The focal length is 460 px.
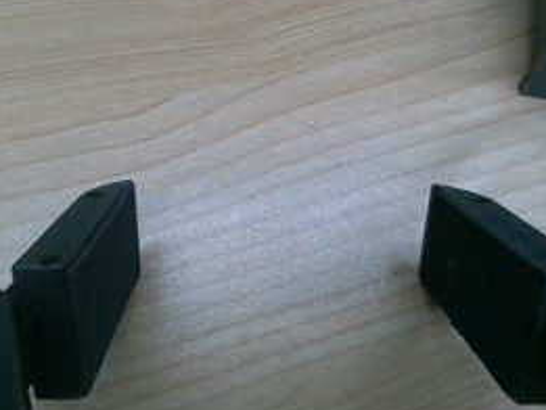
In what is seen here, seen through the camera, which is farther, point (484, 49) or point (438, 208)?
point (484, 49)

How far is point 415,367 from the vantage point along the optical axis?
0.352 feet

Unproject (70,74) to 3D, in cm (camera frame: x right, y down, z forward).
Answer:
(-6.3, -4.1, 13.5)

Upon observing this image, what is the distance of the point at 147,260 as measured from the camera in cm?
11.3

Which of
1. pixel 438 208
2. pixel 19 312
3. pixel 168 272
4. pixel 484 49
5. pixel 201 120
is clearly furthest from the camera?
pixel 484 49

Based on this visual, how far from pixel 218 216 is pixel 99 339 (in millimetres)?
50

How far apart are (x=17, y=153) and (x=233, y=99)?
0.210 ft

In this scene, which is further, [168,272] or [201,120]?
[201,120]

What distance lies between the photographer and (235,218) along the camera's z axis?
12.0 centimetres

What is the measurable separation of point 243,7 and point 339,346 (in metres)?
0.113

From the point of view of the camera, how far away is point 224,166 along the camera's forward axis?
12.6 cm

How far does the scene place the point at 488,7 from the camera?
163mm

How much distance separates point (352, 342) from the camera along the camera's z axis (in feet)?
0.356

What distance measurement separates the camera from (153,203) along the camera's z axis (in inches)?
4.70

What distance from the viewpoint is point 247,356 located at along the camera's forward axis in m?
0.105

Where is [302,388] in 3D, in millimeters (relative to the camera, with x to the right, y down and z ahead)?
(6, 41, 103)

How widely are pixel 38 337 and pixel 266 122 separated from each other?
0.285 ft

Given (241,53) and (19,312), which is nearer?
(19,312)

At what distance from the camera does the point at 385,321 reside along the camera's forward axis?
111 millimetres

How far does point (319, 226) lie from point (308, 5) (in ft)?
0.272

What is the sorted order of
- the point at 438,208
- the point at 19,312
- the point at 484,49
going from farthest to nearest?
the point at 484,49, the point at 438,208, the point at 19,312

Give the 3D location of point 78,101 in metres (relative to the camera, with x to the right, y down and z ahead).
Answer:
(-0.058, -0.031, 0.131)

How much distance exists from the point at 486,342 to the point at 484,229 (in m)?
0.018
